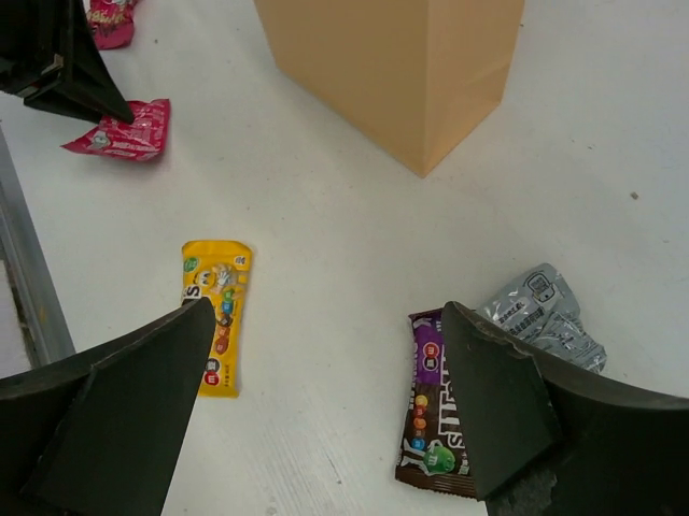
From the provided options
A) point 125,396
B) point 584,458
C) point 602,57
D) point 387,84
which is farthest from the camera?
point 602,57

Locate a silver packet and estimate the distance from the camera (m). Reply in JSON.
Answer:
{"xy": [542, 317], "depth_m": 0.308}

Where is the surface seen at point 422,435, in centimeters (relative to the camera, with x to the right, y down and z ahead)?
(5.5, 12.2, 29.9)

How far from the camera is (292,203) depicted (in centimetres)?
39.4

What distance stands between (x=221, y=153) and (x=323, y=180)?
0.11 metres

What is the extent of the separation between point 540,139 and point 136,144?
38.9 cm

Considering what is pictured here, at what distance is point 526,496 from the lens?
0.08m

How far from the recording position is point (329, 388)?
333mm

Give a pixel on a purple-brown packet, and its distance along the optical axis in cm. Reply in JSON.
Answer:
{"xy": [436, 414], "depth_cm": 30.0}

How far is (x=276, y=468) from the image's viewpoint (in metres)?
0.32

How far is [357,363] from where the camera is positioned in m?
0.34

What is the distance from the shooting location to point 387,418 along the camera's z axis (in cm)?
31.9

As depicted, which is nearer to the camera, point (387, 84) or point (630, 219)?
point (387, 84)

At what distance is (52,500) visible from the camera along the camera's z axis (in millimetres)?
72

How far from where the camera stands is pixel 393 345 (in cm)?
33.6

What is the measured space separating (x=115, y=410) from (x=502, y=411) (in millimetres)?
83

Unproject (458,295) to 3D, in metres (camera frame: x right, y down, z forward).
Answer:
(0.092, 0.025, 0.342)

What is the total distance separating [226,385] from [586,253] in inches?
12.08

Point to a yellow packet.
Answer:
(219, 313)

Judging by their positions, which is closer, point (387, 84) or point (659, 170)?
point (387, 84)
